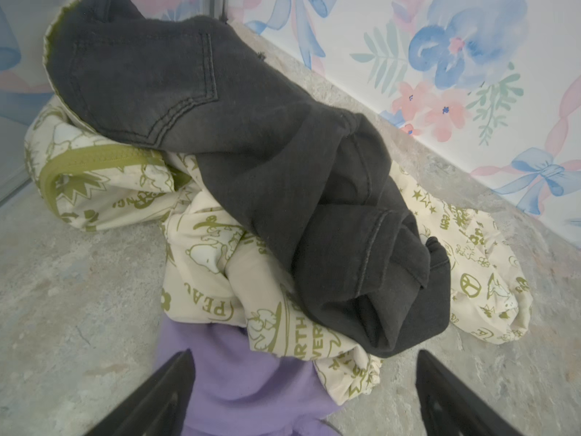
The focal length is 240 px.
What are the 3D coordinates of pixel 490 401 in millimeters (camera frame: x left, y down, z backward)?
(-259, 221, -294)

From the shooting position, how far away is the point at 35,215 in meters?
0.237

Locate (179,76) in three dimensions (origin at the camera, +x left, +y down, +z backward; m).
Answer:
(0.091, -0.109, -0.210)

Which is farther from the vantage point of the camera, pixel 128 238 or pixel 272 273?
pixel 128 238

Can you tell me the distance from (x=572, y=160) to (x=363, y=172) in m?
0.523

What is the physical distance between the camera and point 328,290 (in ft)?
0.499

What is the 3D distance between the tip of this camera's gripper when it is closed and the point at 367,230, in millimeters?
85

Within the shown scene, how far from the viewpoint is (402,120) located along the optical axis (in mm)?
489

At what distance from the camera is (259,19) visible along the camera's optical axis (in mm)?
461

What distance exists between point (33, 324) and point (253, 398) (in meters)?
0.186

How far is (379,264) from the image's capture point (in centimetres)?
14.0

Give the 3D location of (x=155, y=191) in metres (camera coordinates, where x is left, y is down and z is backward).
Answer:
(0.112, -0.020, -0.210)

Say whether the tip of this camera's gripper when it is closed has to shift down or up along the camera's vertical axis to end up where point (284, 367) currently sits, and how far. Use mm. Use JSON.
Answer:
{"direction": "down", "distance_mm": 61}

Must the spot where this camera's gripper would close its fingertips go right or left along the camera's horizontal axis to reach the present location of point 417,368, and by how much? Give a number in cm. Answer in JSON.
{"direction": "right", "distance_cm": 4.4}

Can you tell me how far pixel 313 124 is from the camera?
157 mm

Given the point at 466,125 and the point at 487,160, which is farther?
the point at 487,160

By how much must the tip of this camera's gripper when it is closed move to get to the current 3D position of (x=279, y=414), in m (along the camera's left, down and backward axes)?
(0.012, 0.086, -0.088)

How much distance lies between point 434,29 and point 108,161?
465 millimetres

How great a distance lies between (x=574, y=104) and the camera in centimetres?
36.8

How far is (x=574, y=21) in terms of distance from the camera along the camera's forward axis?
0.311 m

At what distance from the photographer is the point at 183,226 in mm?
189

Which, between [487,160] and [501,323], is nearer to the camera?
[501,323]

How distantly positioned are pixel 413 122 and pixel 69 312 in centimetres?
57.1

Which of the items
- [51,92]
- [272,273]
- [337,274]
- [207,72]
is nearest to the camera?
[337,274]

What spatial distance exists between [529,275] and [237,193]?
0.546 meters

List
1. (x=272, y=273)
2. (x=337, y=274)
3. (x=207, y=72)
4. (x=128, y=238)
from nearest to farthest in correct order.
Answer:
(x=337, y=274) < (x=272, y=273) < (x=207, y=72) < (x=128, y=238)

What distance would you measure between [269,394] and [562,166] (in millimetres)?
626
